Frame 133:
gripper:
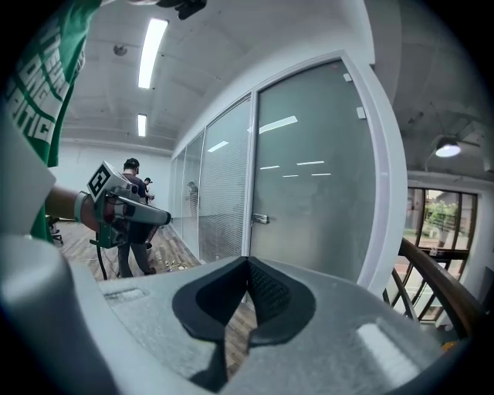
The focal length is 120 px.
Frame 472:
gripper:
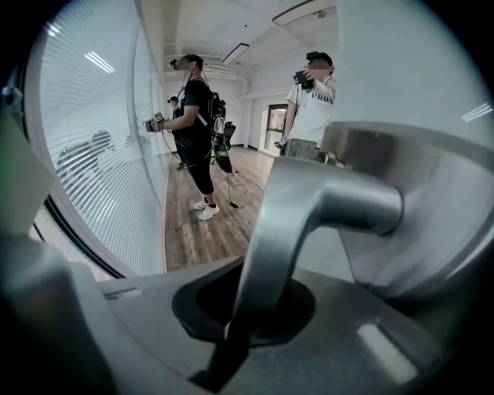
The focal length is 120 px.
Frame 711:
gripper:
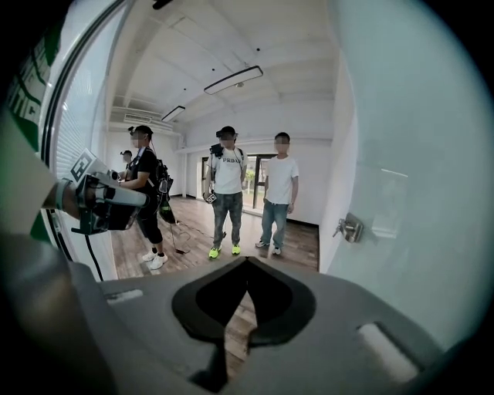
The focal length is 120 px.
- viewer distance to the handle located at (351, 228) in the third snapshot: 0.33 metres
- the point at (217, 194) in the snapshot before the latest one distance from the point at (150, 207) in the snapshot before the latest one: 1.01 metres
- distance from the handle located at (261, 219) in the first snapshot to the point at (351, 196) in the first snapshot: 0.68 metres
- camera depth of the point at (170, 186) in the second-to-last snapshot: 2.06 metres
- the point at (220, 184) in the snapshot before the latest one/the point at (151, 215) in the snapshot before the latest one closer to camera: The point at (151, 215) in the snapshot before the latest one
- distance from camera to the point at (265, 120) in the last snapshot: 2.68 metres
